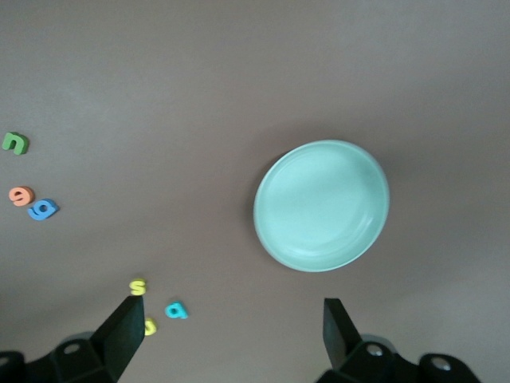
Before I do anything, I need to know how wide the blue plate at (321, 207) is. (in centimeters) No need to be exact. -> The blue plate at (321, 207): about 20 centimeters.
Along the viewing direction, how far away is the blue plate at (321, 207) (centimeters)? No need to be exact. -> Somewhere near 47 centimeters.
